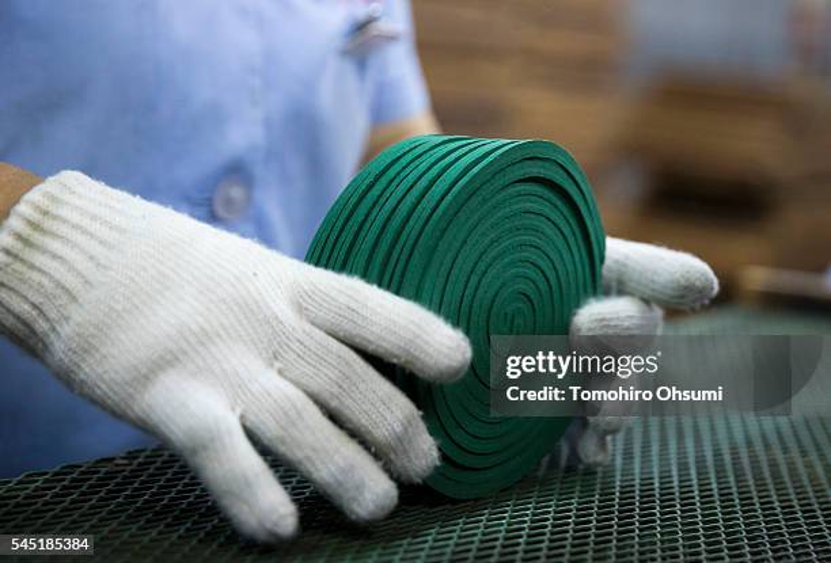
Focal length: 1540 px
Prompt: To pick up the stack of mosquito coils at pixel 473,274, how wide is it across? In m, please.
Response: 0.120 metres

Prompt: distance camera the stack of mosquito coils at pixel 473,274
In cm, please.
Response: 51.9 centimetres

